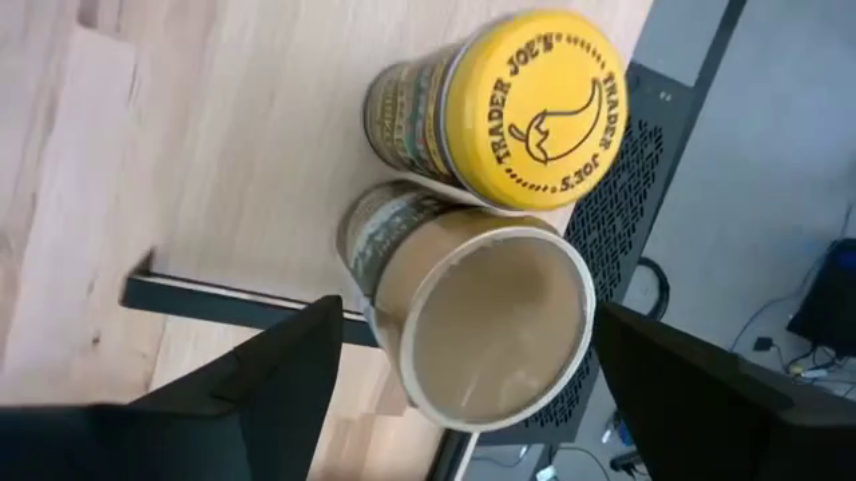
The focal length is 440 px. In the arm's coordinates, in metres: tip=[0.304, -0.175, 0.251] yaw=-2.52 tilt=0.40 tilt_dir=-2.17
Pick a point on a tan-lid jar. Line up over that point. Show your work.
Tan-lid jar: pixel (482, 321)
Going straight down, the gripper lands at: (463, 311)
Offset right in the picture ≈ 0.006 m
Offset up in the picture ≈ -0.004 m
Picture right, in the arm's axes = (cos(yaw), sin(yaw)) = (cos(-2.52), sin(-2.52)) = (-0.813, -0.582)
Picture up, in the arm's axes = (-sin(yaw), cos(yaw)) = (0.582, -0.813)
Move = offset right * picture right + offset up * picture up = 0.006 * (-0.813, -0.582) + (-0.004) * (0.582, -0.813) = (-0.007, 0.000) m
Goal = tip + move = (0.304, -0.175) + (-0.007, 0.000) = (0.297, -0.175) m
Length of the move = sqrt((-0.007)^2 + 0.000^2) = 0.007 m
Lined up to begin with (within 0.02 m)? 0.007 < 0.02, so yes
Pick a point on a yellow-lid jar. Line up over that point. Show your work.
Yellow-lid jar: pixel (535, 99)
Going straight down, the gripper lands at: (463, 311)
Offset right in the picture ≈ 0.012 m
Offset up in the picture ≈ 0.053 m
Picture right, in the arm's axes = (cos(yaw), sin(yaw)) = (cos(-2.52), sin(-2.52)) = (-0.813, -0.582)
Picture up, in the arm's axes = (-sin(yaw), cos(yaw)) = (0.582, -0.813)
Move = offset right * picture right + offset up * picture up = 0.012 * (-0.813, -0.582) + 0.053 * (0.582, -0.813) = (0.021, -0.050) m
Goal = tip + move = (0.304, -0.175) + (0.021, -0.050) = (0.325, -0.225) m
Length of the move = sqrt(0.021^2 + (-0.050)^2) = 0.054 m
Lined up to begin with (within 0.02 m)? 0.054 >= 0.02, so no
